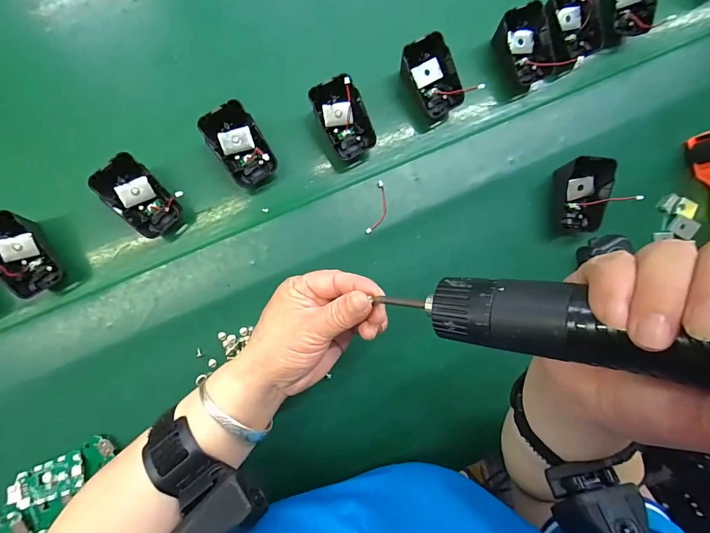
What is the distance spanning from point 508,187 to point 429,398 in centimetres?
22.3

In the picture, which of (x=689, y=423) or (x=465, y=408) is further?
(x=465, y=408)

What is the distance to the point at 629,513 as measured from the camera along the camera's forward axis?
0.627 feet

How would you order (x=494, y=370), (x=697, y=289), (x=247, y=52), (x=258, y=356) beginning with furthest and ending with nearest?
1. (x=247, y=52)
2. (x=494, y=370)
3. (x=258, y=356)
4. (x=697, y=289)

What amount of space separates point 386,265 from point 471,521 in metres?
0.209

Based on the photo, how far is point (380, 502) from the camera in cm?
27.3

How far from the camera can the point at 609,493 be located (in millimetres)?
197

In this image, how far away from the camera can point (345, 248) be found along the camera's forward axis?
359mm

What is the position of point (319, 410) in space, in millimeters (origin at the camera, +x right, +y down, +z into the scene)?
(-33, 137, 356)

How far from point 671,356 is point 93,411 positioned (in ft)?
1.346

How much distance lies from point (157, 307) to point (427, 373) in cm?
26.1

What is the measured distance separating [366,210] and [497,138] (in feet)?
0.508

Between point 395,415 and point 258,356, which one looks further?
point 395,415

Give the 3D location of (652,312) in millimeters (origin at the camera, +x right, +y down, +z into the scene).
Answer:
(105, 16, 132)

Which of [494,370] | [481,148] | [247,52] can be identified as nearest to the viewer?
[494,370]

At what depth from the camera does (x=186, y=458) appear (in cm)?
24.3

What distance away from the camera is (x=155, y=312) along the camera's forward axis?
34.4cm

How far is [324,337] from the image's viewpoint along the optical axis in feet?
0.813

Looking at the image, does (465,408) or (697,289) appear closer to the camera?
(697,289)

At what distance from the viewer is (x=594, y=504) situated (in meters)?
0.196

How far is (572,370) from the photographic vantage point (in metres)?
0.180

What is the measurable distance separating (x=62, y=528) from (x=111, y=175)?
0.859 feet

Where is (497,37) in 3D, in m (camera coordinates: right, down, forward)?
(0.142, -0.227, 0.371)
